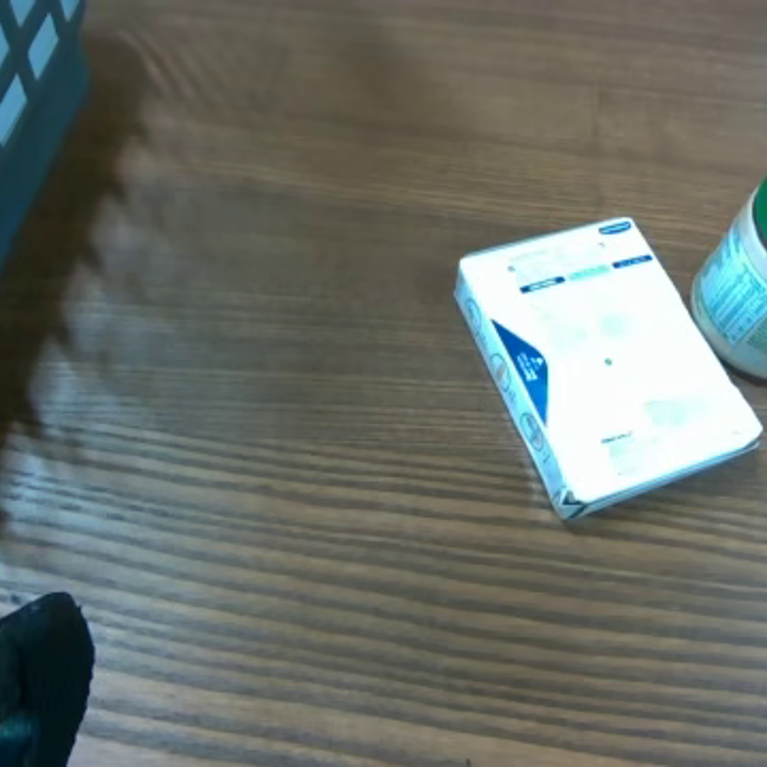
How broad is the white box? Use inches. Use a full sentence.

The estimated width of the white box is 3.1 inches.

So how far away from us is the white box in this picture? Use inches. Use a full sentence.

The camera sees the white box at a depth of 9.8 inches.

